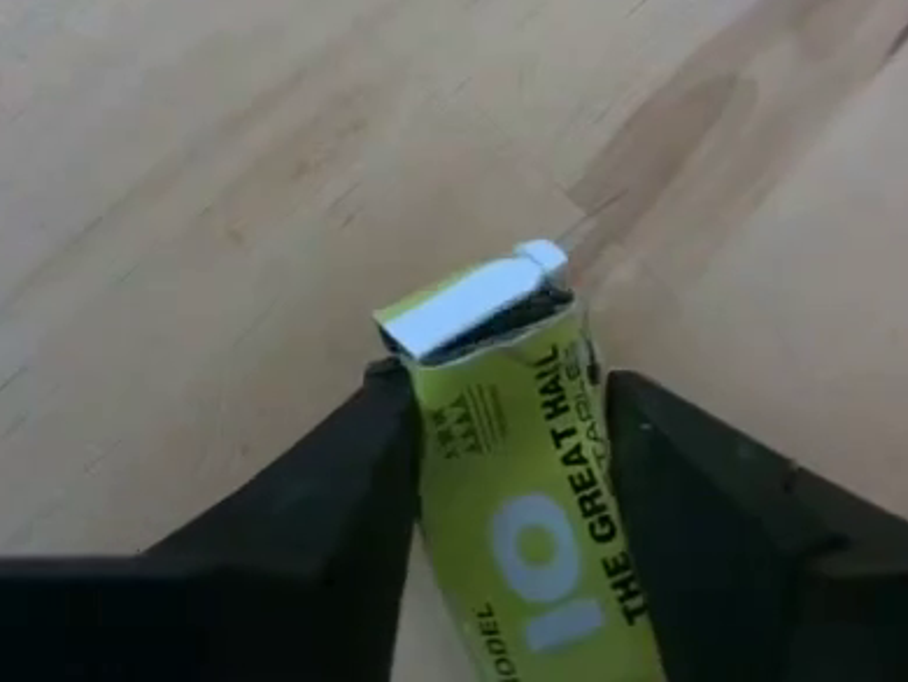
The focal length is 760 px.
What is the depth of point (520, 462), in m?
0.093
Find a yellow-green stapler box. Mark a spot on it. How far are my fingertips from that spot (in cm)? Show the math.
Where the fingertips would meet: pixel (514, 402), depth: about 11.0 cm
Yellow-green stapler box: pixel (513, 473), depth: about 9.3 cm
Forward = object depth - fingertip depth = 9.3 - 11.0 = -1.7 cm
Right of the fingertips: about -0.2 cm
Down from the fingertips: about 0.6 cm
Total distance = sqrt(forward^2 + right^2 + down^2) = sqrt((-1.7)^2 + (-0.2)^2 + 0.6^2) = 1.8 cm
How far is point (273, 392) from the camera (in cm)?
10.5
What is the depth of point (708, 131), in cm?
11.0
